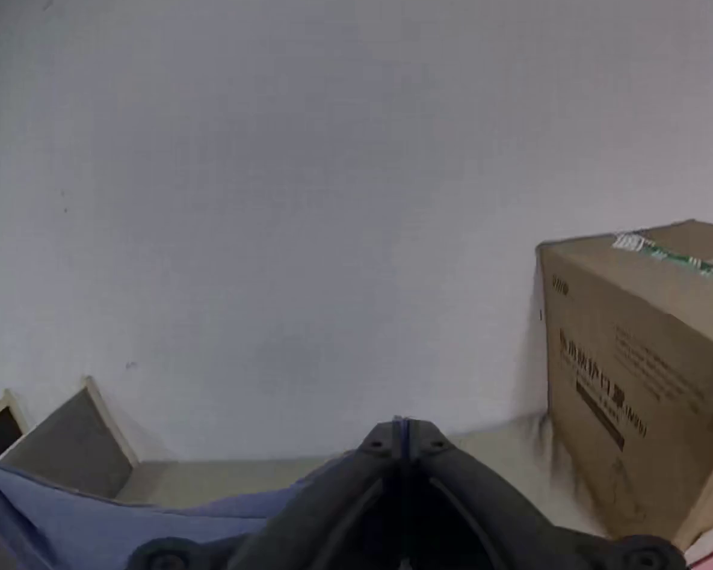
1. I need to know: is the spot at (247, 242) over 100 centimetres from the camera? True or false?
False
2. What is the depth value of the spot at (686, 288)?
Approximately 34.4 centimetres
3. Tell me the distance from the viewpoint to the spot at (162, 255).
Approximately 85.2 centimetres
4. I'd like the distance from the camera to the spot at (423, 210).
Approximately 75.4 centimetres
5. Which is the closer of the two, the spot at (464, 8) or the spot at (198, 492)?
The spot at (464, 8)
